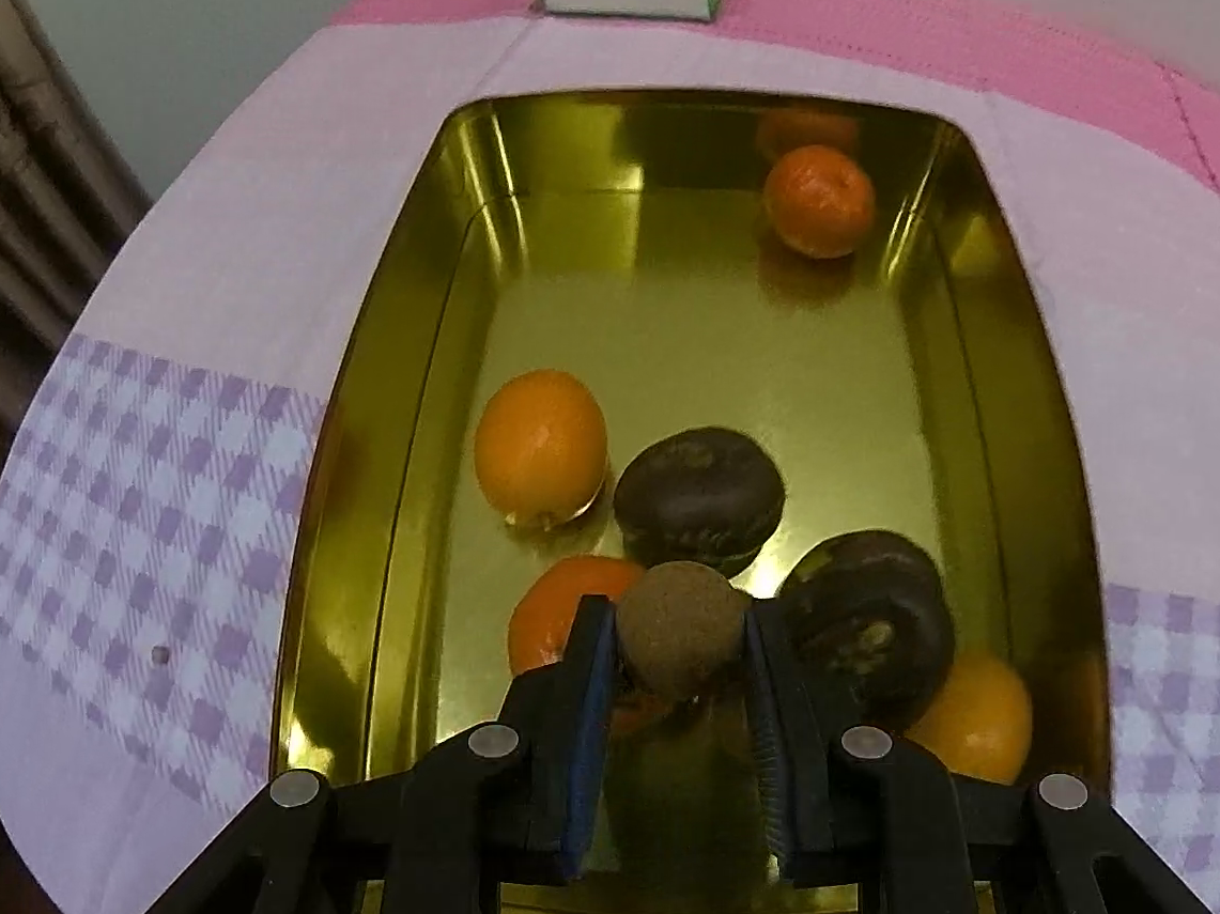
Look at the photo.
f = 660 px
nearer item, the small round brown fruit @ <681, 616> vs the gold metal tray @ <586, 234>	small round brown fruit
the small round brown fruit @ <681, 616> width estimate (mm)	24
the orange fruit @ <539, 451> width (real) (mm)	33
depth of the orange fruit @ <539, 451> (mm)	157
